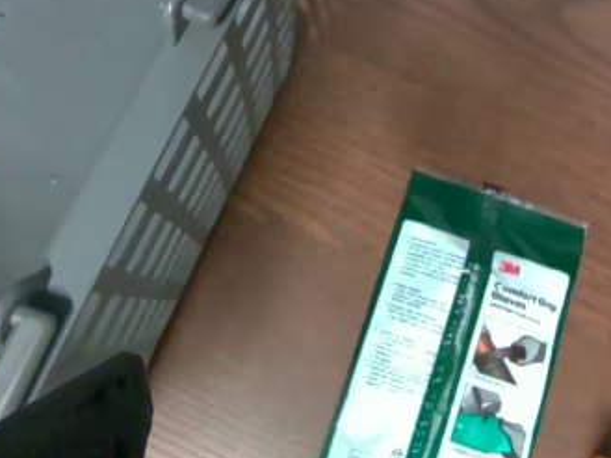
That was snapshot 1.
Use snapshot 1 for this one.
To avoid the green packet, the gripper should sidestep left.
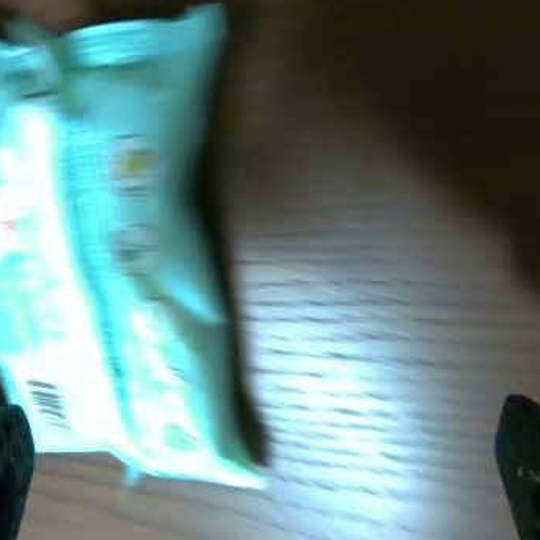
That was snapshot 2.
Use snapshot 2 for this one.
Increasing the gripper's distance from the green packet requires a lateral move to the right.
